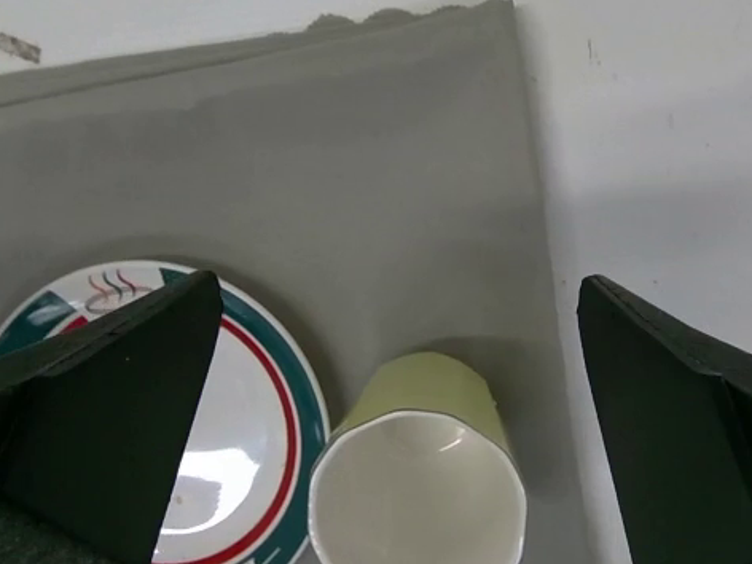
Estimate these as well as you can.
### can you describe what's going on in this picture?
a gripper with two dark fingers is positioned over some dishes, seen from above. there's a plate with a colorful rim at the lower left and a pale green cup with a white inside next to it. they're on a gray covering, with a white surface showing around its edges.

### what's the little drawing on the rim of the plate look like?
a cup with wavy steam lines

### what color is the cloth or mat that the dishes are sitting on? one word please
gray

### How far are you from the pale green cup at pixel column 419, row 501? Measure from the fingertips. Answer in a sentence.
Measured from the fingertips, the pale green cup at pixel column 419, row 501 is 13.8 cm away.

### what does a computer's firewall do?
blocks unwanted network traffic

